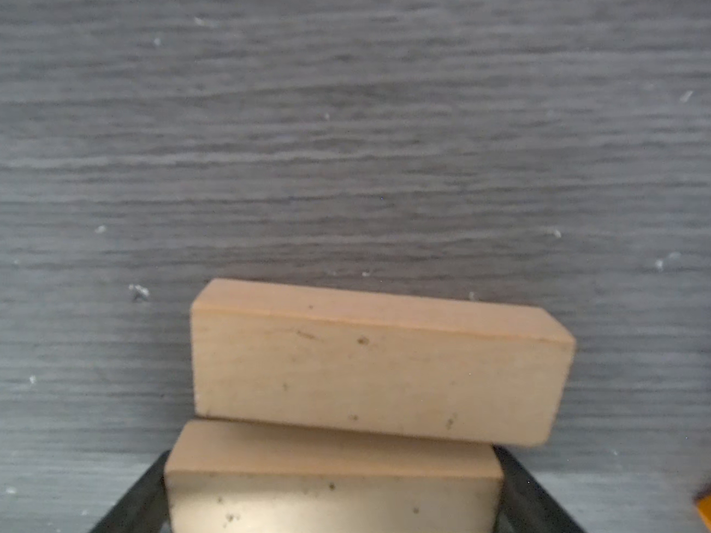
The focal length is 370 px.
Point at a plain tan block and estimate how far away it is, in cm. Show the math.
Position in the image: (270, 488)
Edge pixels: (166, 485), (499, 492)
Span in pixels = √((499 - 166)² + (492 - 485)²) = 333 px
Physical span ≈ 7.0 cm
Distance from the camera = focal length · physical span / span in pixels = 370 · 7.0 / 333 = 7.8 cm
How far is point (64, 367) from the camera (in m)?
0.09
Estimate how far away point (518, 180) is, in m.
0.08
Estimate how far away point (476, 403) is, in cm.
7.4
